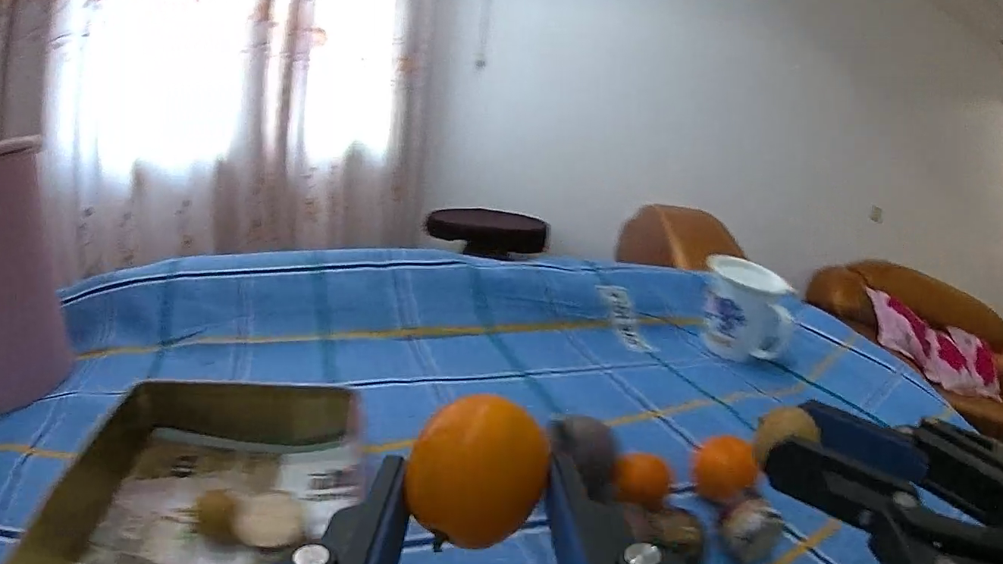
The physical width of the orange at pixel 480,457 comes out to 3cm.
The white printed mug at pixel 745,321 lies at a distance from the orange at pixel 480,457 of about 44cm.
The z-distance from the camera to the white printed mug is 44cm.
The camera sees the orange at pixel 480,457 at a depth of 10cm.
